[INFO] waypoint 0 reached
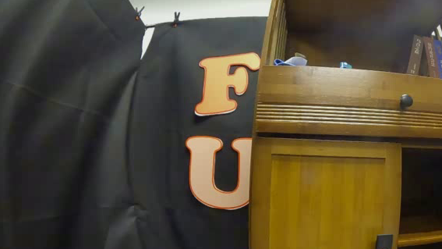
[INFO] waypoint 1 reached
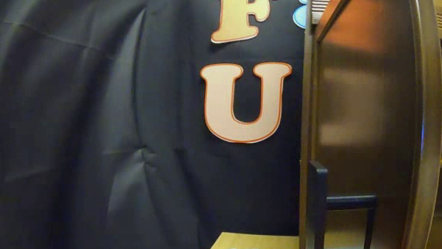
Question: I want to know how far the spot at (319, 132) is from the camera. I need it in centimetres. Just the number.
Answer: 32.7

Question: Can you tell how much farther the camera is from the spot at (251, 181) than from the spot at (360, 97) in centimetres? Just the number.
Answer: 69.5

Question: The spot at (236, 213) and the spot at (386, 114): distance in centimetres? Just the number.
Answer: 88.0

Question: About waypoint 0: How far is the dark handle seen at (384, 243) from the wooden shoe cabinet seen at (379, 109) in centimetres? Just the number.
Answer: 28.4

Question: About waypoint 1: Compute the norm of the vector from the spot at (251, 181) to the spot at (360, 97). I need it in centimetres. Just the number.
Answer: 74.5

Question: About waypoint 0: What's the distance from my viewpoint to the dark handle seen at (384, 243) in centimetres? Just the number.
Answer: 31.2

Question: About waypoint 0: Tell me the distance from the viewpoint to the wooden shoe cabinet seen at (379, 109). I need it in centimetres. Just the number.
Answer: 39.0

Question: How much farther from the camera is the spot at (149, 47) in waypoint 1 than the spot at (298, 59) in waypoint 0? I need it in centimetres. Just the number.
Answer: 39.6

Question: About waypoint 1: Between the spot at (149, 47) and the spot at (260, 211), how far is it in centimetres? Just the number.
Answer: 87.1

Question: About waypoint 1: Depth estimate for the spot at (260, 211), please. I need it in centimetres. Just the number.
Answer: 88.9

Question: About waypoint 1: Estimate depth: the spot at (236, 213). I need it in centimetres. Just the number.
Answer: 92.4

